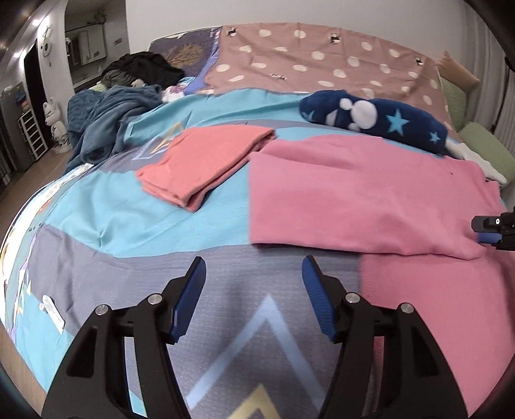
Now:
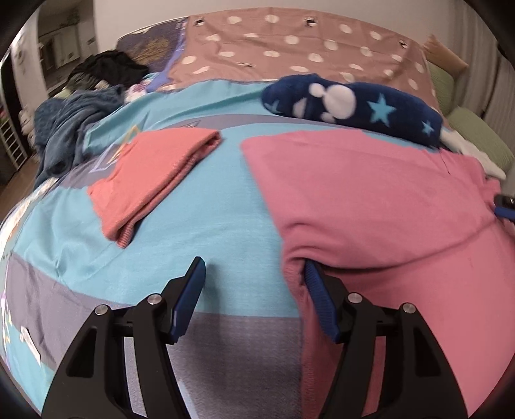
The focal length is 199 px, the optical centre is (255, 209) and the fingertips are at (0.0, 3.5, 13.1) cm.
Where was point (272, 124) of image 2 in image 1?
[313, 129]
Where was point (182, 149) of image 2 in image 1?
[243, 140]
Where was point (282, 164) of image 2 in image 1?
[324, 159]
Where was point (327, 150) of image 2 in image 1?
[356, 151]
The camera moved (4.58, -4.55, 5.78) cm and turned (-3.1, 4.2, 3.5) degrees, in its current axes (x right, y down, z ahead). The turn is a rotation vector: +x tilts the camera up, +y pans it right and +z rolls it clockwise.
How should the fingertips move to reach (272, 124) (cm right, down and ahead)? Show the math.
Same point in image 1: (313, 129)
Lens distortion: too large to triangulate
Depth by eye ≈ 26.2 cm
Right of the camera ≈ 2.5 cm
Down from the camera ≈ -11.9 cm
Offset = (right, down, depth) − fingertips = (2.5, -11.9, 26.2) − (0.0, 3.5, 13.1) = (2.5, -15.4, 13.1) cm
Between the fingers? no
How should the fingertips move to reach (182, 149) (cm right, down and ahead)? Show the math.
Same point in image 1: (243, 140)
Lens distortion: too large to triangulate
Depth by eye ≈ 22.3 cm
Right of the camera ≈ -9.0 cm
Down from the camera ≈ -7.3 cm
Offset = (right, down, depth) − fingertips = (-9.0, -7.3, 22.3) − (0.0, 3.5, 13.1) = (-9.0, -10.8, 9.2) cm
Between the fingers? no
